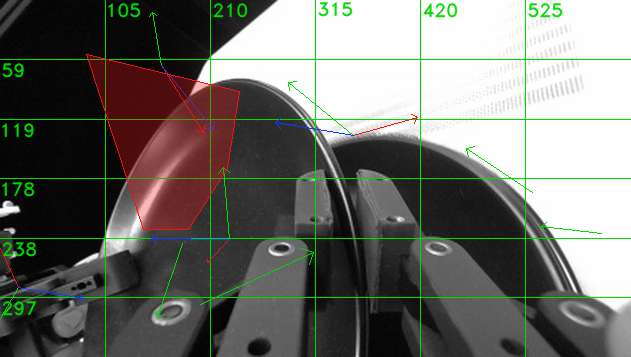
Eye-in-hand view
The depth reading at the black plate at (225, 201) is 19.2 cm.
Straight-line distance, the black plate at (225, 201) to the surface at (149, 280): 8.1 cm.
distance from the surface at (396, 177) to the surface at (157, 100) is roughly 135.6 cm
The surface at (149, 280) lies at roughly 21.2 cm from the camera.
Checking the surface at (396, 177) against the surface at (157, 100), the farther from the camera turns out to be the surface at (157, 100).
